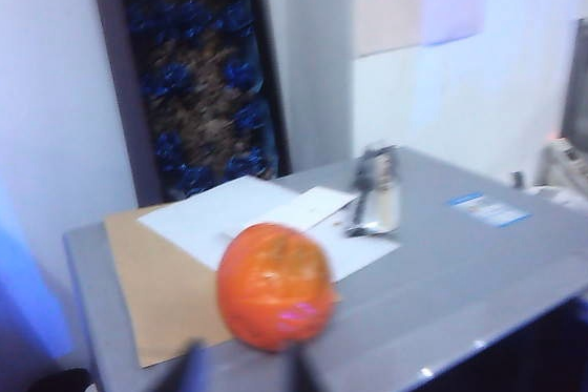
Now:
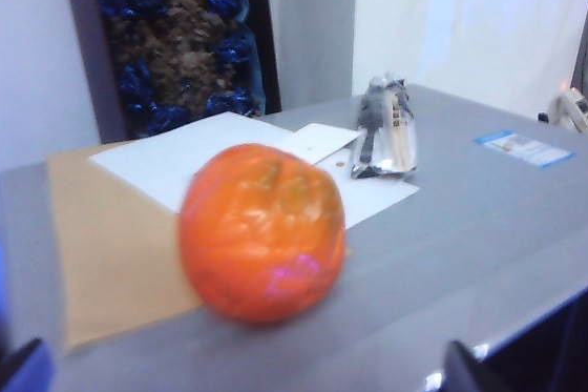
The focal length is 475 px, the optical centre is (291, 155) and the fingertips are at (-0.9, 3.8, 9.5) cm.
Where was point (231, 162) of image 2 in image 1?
[253, 238]
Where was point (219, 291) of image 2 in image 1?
[246, 328]
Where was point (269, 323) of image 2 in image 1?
[281, 349]
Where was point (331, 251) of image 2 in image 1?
[322, 300]
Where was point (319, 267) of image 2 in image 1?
[314, 311]
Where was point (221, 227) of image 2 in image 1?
[246, 284]
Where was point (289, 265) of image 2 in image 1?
[293, 310]
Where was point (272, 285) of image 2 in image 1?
[282, 324]
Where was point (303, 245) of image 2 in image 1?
[302, 296]
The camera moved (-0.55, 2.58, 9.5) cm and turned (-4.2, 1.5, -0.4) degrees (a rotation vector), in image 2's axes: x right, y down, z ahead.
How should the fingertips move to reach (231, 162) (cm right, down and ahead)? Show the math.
Same point in image 1: (253, 238)
Lens distortion: small
With the camera's turn undone = (253, 238) rotated by (4.2, -1.5, 0.4) degrees = (240, 202)
Shift in y = 202 - 162 = 40 px
Pixels from centre = 202 - 155 = 47 px
Depth = (focal length * move down - pixels from centre * move ahead) / shift = (475 * 2.58 - 47 * 9.5) / 40 = (1225.5 - 446.5) / 40 = 779 / 40 = 19.5 cm
Right of the camera = (x - centre x) * depth / focal length = (231 - 291) * 19.5 / 475 = -2.5 cm
Down from the camera = (y - centre y) * depth / focal length = (162 - 155) * 19.5 / 475 = 0.3 cm
From the fingertips = (right, down, depth) - fingertips = (-2.5, 0.3, 19.5) - (-0.9, 3.8, 9.5) = (-1.6, -3.5, 10.0) cm
Between the fingers? no
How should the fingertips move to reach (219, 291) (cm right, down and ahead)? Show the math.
Same point in image 1: (246, 328)
Lens distortion: small
With the camera's turn undone = (246, 328) rotated by (4.2, -1.5, 0.4) degrees = (234, 290)
Shift in x = 234 - 219 = 15 px
Pixels from centre = 234 - 291 = -57 px
Depth = (focal length * move right - pixels from centre * move ahead) / shift = (475 * (-0.55) - (-57) * 9.5) / 15 = (-261.25 - (-541.5)) / 15 = 280.25 / 15 = 18.7 cm
Right of the camera = (x - centre x) * depth / focal length = (219 - 291) * 18.7 / 475 = -2.8 cm
Down from the camera = (y - centre y) * depth / focal length = (291 - 155) * 18.7 / 475 = 5.4 cm
From the fingertips = (right, down, depth) - fingertips = (-2.8, 5.4, 18.7) - (-0.9, 3.8, 9.5) = (-1.9, 1.6, 9.2) cm
Between the fingers? no
